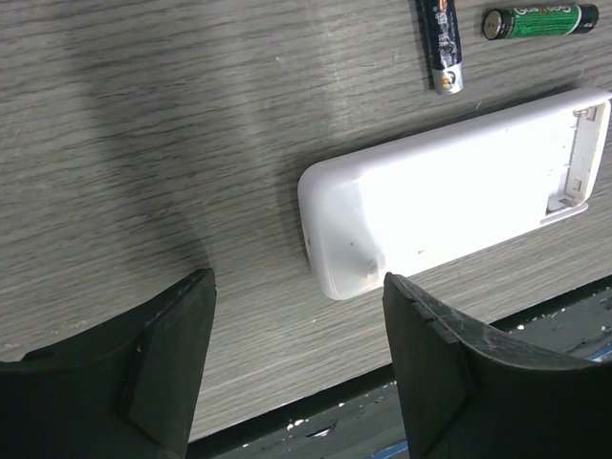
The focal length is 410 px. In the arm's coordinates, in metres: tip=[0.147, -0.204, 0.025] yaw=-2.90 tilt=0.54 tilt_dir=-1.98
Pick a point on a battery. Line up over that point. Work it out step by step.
Battery: pixel (557, 19)
Spot straight below the gripper: (283, 261)
Gap right in the image ~ 0.096 m
Gap up in the image ~ 0.085 m
Image right, in the arm's axes = (cos(yaw), sin(yaw)) = (cos(-2.90), sin(-2.90)) = (-0.971, -0.239)
Image up, in the arm's axes = (-sin(yaw), cos(yaw)) = (0.239, -0.971)
Move = gap right * image right + gap up * image up = 0.096 * (-0.971, -0.239) + 0.085 * (0.239, -0.971) = (-0.073, -0.105) m
Target = tip + move = (0.147, -0.204) + (-0.073, -0.105) = (0.074, -0.309) m
Length of the move = sqrt((-0.073)**2 + (-0.105)**2) = 0.128 m
Already lined up (within 0.02 m)? 0.128 >= 0.02, so no
